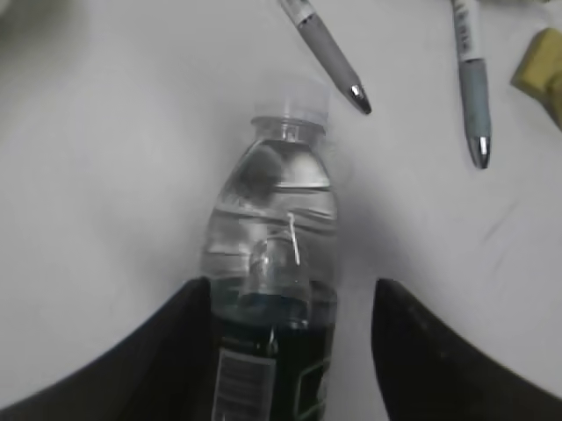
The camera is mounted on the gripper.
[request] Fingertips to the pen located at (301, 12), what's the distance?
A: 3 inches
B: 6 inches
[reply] B
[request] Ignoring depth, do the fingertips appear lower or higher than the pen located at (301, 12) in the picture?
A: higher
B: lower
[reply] B
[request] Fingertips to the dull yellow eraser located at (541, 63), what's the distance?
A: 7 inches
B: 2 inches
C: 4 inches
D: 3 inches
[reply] A
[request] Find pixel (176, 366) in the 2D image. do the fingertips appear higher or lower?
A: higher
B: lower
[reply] A
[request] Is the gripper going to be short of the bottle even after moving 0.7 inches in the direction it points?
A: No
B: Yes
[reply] B
